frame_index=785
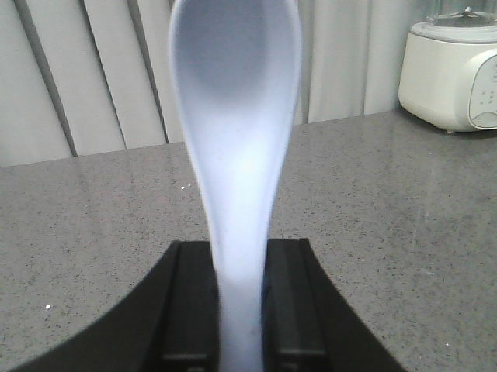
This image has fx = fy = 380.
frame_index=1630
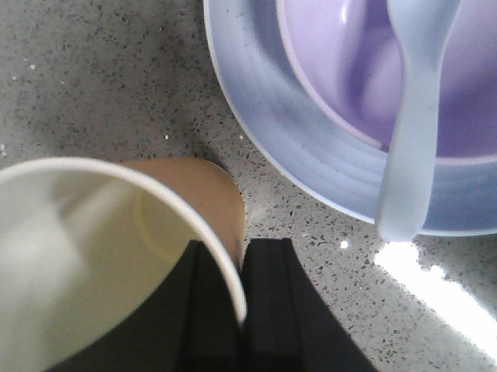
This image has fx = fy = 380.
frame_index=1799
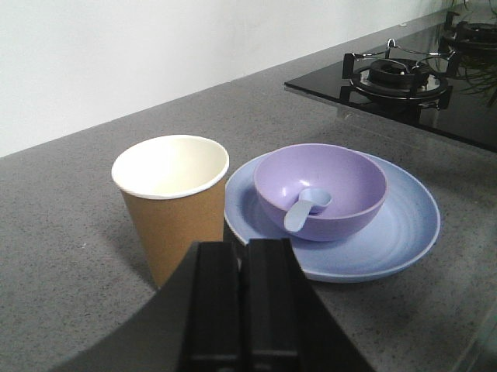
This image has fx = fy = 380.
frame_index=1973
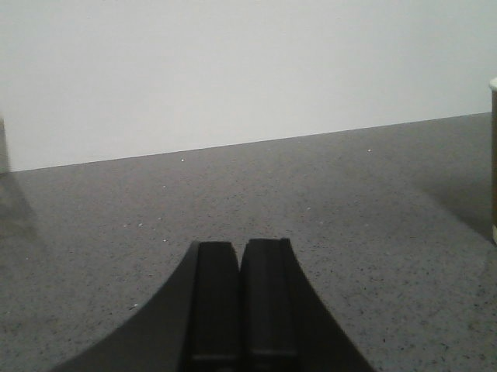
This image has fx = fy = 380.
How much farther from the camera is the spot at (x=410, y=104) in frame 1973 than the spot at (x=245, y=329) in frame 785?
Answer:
0.58 metres
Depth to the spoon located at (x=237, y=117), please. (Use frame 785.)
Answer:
0.11 metres
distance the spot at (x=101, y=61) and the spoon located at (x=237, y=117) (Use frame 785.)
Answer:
0.63 metres
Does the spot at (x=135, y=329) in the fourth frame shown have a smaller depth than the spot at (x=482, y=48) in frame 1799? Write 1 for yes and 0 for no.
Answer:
1
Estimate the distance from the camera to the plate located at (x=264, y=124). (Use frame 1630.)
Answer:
0.20 metres
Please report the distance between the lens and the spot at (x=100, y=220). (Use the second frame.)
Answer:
0.17 metres
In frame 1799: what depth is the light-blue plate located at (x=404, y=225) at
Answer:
0.40 metres
